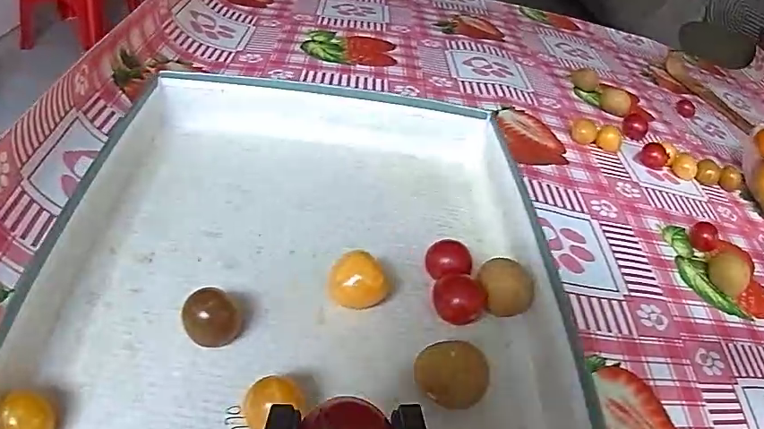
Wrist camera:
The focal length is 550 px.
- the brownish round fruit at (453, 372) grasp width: 2.8 centimeters.
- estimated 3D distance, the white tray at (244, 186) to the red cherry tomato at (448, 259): 11.7 centimeters.
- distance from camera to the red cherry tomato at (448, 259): 24.0 centimeters.
